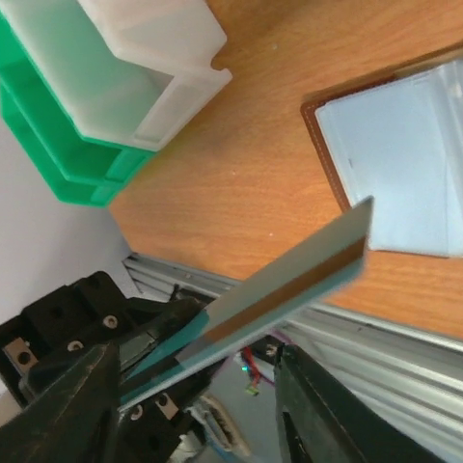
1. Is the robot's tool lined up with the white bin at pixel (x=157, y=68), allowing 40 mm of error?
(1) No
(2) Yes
(1)
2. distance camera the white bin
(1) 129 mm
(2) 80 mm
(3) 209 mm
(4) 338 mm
(3)
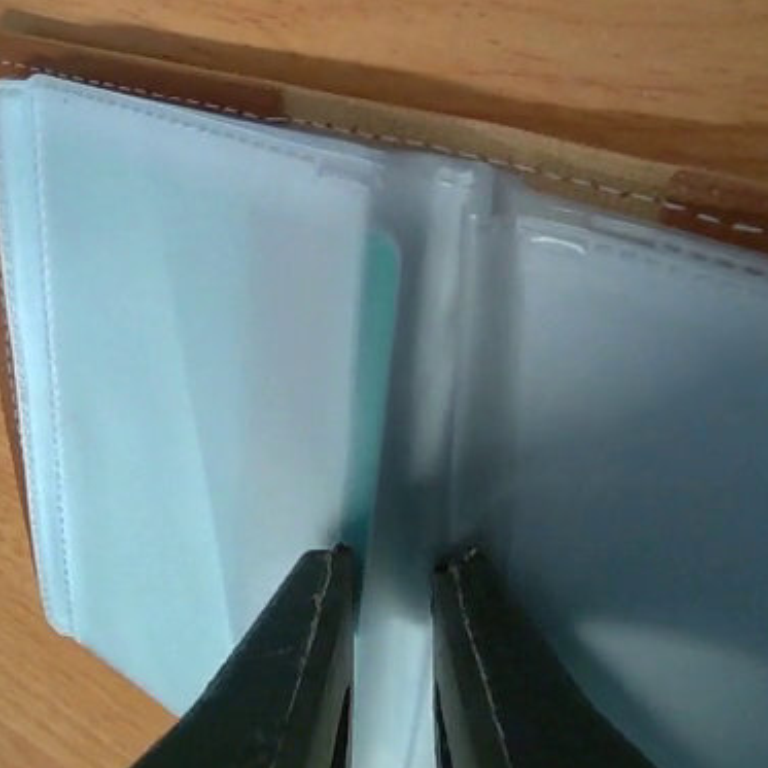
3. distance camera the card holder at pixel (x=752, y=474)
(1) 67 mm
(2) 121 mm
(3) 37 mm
(1)
